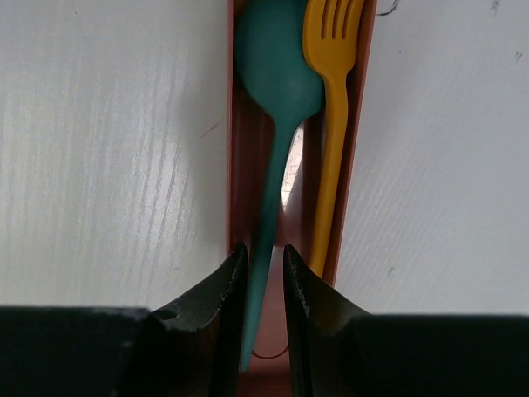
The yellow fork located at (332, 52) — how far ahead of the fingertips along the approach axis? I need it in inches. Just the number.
1.2

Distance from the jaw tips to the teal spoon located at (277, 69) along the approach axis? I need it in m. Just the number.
0.027

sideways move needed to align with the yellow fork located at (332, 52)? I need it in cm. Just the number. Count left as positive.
-2.3

